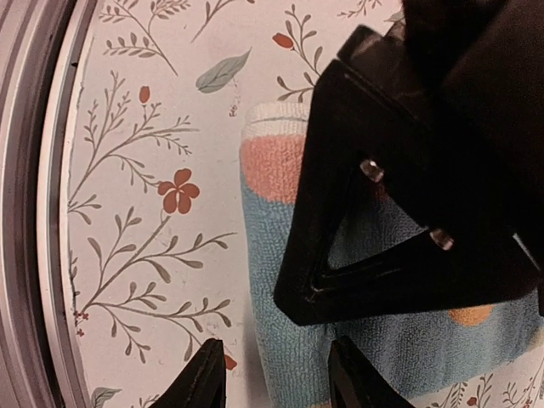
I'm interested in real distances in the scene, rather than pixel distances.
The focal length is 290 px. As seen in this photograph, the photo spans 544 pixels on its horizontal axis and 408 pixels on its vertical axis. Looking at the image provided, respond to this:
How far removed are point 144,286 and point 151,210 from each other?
0.113 ft

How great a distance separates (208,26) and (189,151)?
0.211ft

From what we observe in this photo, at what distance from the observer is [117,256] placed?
0.379 ft

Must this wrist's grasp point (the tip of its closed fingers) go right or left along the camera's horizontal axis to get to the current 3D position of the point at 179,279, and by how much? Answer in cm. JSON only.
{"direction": "left", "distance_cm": 4.2}

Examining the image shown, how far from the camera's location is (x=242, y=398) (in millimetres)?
119

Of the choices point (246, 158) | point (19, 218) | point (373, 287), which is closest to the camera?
point (373, 287)

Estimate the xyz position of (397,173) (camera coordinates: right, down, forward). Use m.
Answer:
(0.024, -0.005, 0.052)

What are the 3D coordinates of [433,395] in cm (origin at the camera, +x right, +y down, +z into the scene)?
(9.5, 11.6, 12.8)

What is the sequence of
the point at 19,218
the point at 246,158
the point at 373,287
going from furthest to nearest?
the point at 19,218 → the point at 246,158 → the point at 373,287

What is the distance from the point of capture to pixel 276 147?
0.088 metres

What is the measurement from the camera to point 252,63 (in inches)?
4.85

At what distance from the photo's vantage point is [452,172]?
0.045 metres

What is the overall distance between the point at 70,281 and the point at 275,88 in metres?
0.134

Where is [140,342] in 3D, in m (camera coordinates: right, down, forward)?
(-0.062, 0.066, 0.115)

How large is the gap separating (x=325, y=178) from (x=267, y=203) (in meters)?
0.031

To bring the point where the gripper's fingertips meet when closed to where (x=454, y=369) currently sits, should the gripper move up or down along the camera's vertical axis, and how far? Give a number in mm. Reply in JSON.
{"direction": "down", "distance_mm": 32}

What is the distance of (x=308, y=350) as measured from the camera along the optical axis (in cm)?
9.6

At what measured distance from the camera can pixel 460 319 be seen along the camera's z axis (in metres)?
0.113

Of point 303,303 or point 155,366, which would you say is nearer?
point 303,303

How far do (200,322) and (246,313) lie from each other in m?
0.021

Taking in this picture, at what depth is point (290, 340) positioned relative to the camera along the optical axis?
96 mm

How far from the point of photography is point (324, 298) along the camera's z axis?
0.084m

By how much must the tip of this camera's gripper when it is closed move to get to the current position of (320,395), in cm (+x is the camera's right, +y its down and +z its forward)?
(1.7, 2.3, 0.1)

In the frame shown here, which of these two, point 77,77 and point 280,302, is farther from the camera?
point 77,77

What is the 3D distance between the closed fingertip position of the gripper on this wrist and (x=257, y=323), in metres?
0.013

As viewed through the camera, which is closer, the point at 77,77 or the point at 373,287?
the point at 373,287

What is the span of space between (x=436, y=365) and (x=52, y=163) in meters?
0.214
